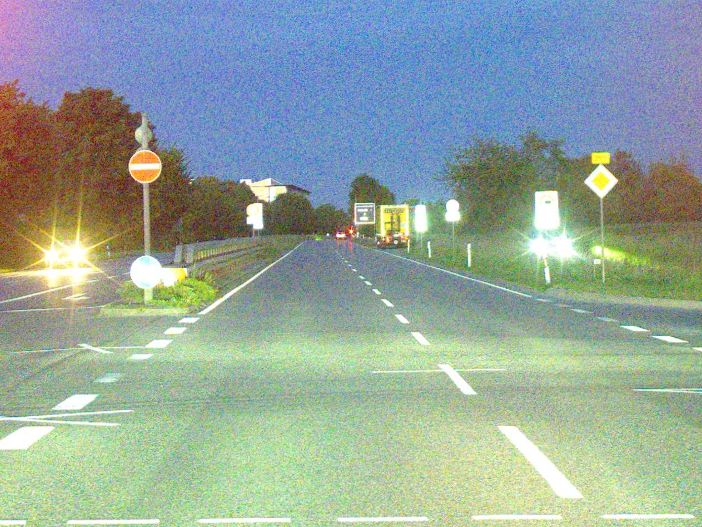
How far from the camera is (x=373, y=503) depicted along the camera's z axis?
34.8 feet

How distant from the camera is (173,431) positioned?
1462cm

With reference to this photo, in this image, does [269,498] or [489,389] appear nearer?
[269,498]

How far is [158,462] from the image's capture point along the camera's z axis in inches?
496

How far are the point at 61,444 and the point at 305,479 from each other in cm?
272

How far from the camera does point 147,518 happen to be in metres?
10.2

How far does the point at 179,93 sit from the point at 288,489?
24155 mm

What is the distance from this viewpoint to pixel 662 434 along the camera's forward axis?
47.6 feet

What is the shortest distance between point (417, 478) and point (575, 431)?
10.1 ft

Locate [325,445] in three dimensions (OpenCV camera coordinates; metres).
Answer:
(-0.18, 1.30, 13.66)

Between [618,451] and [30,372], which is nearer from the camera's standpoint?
[618,451]

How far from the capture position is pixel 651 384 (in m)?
19.2

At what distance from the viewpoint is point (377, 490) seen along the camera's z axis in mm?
11266

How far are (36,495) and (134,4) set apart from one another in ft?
80.4

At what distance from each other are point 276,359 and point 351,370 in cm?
196

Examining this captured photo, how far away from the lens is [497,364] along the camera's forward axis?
71.3 feet

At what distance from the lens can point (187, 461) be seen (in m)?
12.7

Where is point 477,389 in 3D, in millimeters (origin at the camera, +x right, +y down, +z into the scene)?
(1227, 1216, 18594)

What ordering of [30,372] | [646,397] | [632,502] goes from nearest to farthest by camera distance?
[632,502] → [646,397] → [30,372]

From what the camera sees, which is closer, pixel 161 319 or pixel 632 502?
pixel 632 502

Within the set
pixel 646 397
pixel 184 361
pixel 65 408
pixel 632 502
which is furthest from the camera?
pixel 184 361

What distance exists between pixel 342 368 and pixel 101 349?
4560 millimetres

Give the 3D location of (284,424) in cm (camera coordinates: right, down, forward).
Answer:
(-52, 127, 1513)
